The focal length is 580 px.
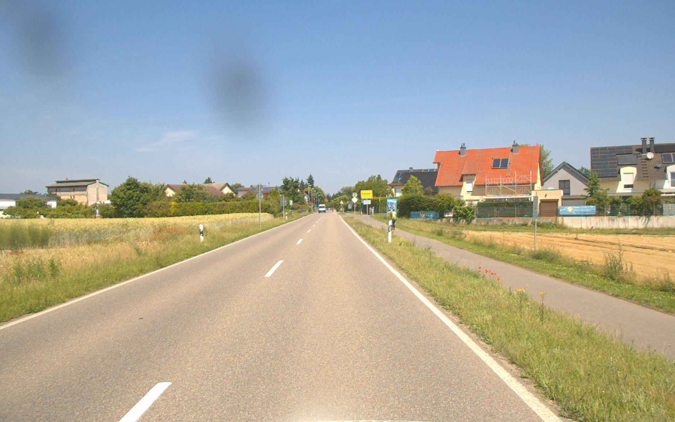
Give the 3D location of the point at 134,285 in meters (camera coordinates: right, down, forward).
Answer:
(-4.26, 1.49, 12.16)

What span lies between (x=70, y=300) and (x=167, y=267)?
5.75 m

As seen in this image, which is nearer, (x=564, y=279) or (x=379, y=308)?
(x=379, y=308)

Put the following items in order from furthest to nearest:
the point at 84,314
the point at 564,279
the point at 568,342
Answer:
the point at 564,279
the point at 84,314
the point at 568,342

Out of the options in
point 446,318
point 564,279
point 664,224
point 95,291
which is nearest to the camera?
point 446,318

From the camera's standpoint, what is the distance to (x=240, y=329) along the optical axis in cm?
723

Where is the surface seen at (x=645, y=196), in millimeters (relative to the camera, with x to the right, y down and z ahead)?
(34939, -1526, 64909)

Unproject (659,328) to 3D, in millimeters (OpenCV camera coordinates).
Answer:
(5244, 1831, 9343)

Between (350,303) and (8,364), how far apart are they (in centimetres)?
493

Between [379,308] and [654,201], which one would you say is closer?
[379,308]

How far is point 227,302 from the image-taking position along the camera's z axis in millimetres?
9336

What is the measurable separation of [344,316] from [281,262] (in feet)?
26.9

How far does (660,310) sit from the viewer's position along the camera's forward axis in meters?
11.0

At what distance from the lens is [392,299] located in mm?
9620

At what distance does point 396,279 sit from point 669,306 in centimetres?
536

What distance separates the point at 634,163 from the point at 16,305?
82176mm

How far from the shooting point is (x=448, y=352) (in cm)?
608

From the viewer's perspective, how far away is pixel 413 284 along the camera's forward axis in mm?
11534

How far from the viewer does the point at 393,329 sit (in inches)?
286

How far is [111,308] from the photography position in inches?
364

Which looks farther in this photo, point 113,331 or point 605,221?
point 605,221

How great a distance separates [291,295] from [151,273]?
19.5 ft

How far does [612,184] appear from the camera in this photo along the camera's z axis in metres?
77.0
